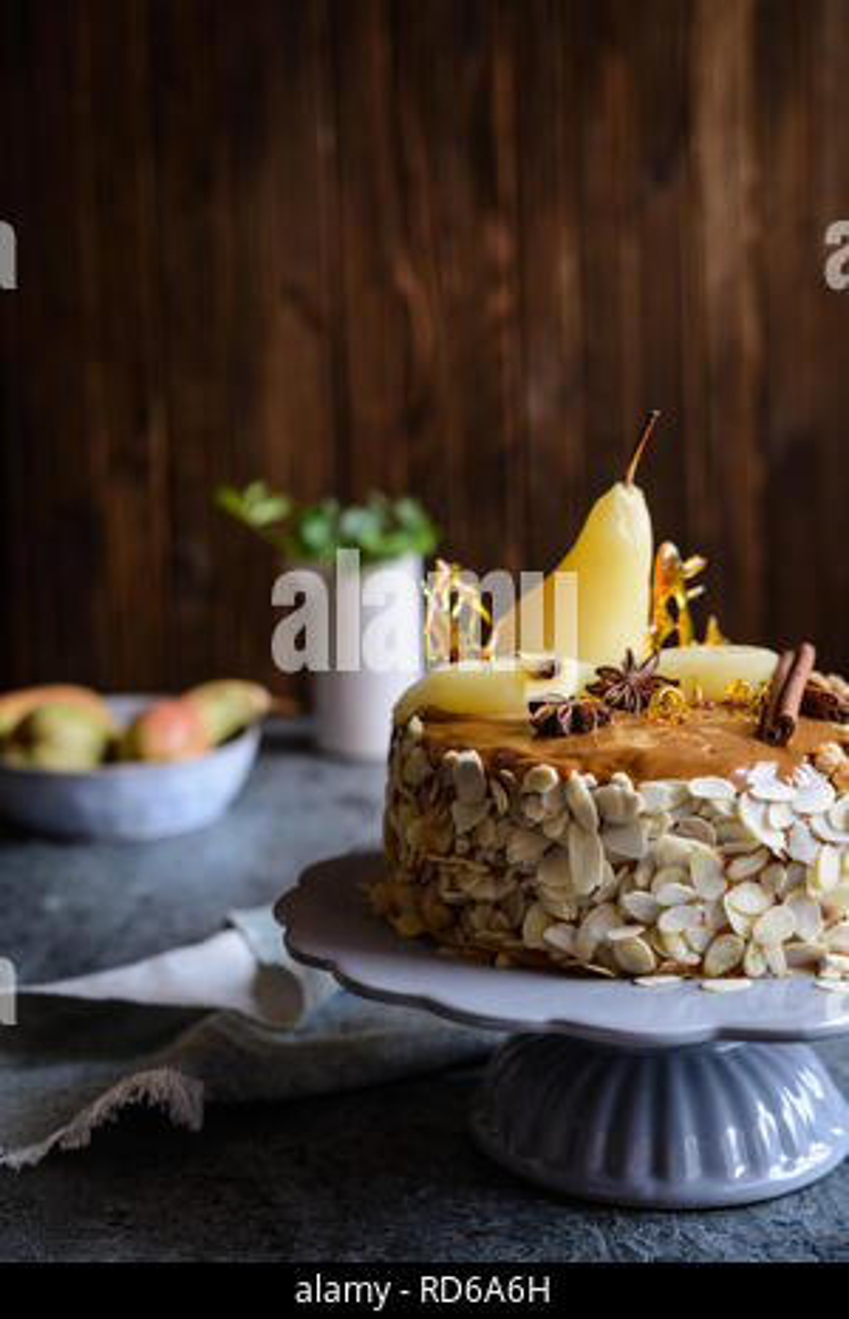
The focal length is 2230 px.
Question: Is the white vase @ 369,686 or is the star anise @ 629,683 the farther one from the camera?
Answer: white vase

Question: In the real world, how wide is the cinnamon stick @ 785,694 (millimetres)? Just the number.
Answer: 10

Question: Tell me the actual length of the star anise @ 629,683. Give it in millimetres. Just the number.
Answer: 30

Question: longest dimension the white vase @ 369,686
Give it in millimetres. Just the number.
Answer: 122

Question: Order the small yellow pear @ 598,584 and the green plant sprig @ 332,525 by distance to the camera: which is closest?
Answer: small yellow pear

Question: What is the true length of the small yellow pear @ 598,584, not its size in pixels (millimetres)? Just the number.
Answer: 92

